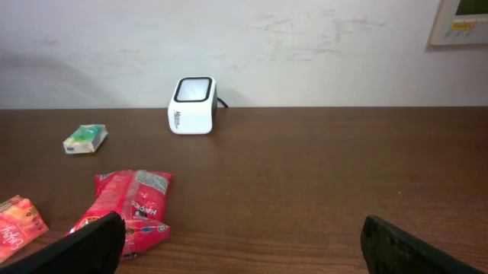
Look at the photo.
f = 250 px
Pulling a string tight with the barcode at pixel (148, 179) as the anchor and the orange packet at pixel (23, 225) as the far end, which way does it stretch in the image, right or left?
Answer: Left.
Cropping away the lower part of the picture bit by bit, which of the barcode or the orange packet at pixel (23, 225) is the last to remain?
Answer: The barcode.
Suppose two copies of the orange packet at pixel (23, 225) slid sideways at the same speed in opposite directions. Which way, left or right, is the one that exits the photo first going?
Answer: Left.
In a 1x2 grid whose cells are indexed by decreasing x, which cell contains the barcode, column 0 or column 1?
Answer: Column 1.
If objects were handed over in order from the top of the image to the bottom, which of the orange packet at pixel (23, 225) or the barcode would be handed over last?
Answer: The orange packet.
